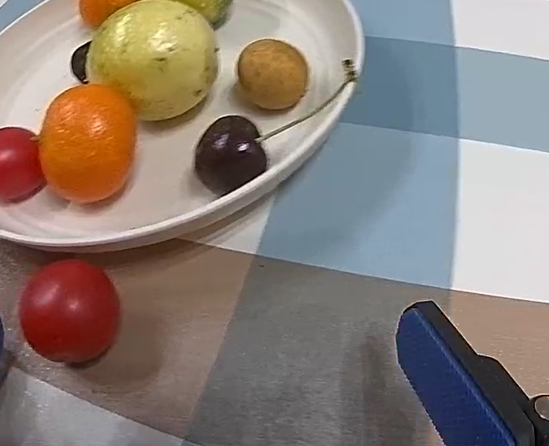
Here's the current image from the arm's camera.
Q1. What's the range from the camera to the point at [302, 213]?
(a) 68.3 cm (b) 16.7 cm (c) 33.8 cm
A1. b

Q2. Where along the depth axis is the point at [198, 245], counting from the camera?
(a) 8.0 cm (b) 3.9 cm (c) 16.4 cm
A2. c

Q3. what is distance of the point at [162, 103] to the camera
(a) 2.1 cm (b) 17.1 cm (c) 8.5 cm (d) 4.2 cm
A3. b

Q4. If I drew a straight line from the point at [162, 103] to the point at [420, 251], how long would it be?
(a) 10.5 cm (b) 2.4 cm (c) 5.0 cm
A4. a

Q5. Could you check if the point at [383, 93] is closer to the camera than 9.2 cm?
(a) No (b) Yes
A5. a

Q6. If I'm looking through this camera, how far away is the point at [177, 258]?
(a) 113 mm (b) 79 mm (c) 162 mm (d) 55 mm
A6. c

